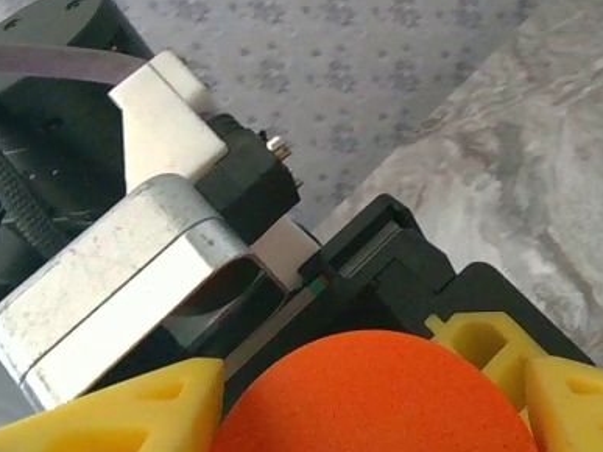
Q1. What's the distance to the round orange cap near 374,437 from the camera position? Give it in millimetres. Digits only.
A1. 78

